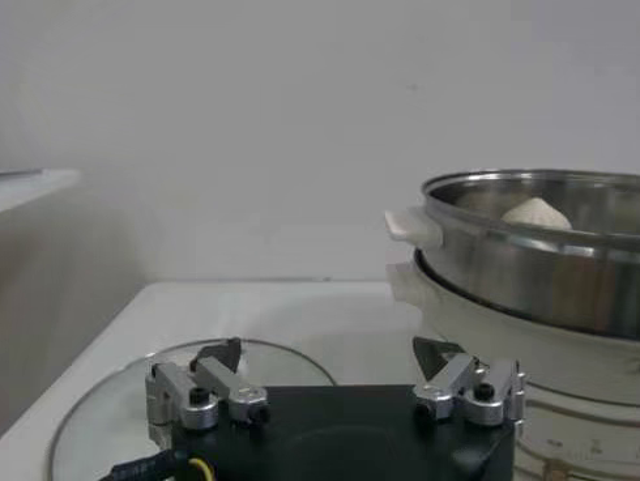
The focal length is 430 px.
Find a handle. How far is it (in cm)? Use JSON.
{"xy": [413, 228], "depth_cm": 38.5}
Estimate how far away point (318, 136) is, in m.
0.690
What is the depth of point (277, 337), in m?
0.585
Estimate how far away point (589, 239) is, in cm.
28.0
